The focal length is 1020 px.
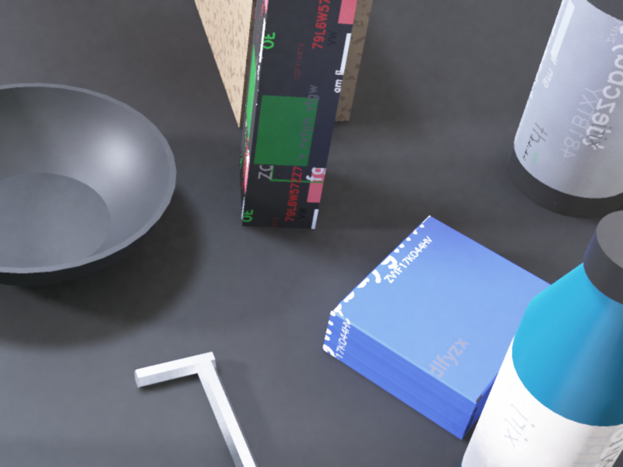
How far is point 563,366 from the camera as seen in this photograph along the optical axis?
1.068 ft

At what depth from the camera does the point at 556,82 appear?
0.51 metres

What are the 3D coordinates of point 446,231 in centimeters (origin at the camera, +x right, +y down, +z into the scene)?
(6.4, -0.1, 48.5)

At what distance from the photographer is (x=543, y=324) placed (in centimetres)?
33.2

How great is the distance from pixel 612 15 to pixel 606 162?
3.29 inches

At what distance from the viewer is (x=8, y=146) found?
0.51m

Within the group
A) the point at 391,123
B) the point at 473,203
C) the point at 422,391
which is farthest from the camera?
the point at 391,123

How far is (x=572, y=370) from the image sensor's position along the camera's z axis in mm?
324

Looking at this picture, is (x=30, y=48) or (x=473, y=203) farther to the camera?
(x=30, y=48)

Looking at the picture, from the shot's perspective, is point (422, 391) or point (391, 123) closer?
point (422, 391)

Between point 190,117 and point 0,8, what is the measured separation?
0.493 feet

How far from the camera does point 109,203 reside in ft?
1.64

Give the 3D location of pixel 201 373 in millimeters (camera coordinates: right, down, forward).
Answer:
(-47, 60, 433)

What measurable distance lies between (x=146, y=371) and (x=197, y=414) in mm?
28

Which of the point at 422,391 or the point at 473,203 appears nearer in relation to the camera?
the point at 422,391

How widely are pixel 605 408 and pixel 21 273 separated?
0.775 ft

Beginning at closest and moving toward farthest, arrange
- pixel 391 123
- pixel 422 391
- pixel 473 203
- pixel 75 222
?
pixel 422 391 < pixel 75 222 < pixel 473 203 < pixel 391 123

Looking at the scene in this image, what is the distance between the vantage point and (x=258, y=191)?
0.49m

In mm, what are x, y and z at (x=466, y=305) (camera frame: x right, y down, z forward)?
(69, 32, 452)

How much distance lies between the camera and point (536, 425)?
34.5 centimetres

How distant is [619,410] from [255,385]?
0.17 meters

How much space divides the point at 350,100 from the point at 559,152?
0.395 feet

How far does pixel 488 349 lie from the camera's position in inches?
17.13
